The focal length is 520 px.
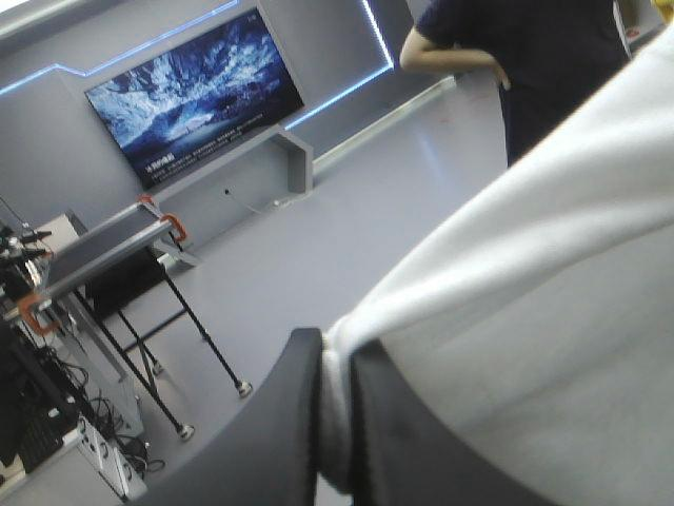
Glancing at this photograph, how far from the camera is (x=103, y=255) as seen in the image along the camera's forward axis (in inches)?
95.25

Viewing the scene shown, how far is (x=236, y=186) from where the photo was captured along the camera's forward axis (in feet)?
16.17

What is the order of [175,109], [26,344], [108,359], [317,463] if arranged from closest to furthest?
[317,463] → [26,344] → [108,359] → [175,109]

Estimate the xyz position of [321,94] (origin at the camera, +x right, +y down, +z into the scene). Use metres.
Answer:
(-0.100, -1.200, 4.703)

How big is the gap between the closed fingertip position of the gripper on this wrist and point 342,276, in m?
3.29

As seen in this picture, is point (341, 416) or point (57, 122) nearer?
point (341, 416)

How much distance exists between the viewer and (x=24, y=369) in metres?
2.07

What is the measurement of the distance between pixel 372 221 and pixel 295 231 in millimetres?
867

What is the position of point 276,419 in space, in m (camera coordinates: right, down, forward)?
(-0.009, 0.029, 0.079)

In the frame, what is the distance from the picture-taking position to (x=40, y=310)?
2325 millimetres

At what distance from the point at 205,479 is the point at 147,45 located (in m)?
4.47

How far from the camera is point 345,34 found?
15.234 feet

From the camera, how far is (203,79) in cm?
427.8

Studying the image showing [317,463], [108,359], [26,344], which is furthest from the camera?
[108,359]

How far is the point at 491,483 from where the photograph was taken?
2.46 inches

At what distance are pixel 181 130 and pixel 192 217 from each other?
2.836ft

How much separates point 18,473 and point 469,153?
3590 mm

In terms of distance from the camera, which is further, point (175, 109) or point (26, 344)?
point (175, 109)

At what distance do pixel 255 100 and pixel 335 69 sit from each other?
0.79m

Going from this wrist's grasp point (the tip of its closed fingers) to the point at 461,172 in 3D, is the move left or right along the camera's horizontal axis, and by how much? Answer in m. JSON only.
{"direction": "right", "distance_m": 0.980}

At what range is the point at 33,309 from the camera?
2303 mm

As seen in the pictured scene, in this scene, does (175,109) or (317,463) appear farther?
(175,109)

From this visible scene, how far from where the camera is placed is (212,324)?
3.69 m

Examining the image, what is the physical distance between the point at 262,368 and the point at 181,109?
7.803ft

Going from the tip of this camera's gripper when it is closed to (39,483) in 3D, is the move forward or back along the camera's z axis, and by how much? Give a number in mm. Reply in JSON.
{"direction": "forward", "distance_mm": 1760}

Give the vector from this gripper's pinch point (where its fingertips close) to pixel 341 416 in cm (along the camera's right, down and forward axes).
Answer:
(0.0, 0.7, -1.5)

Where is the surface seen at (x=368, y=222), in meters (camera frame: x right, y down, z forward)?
(0.268, -0.032, 3.942)
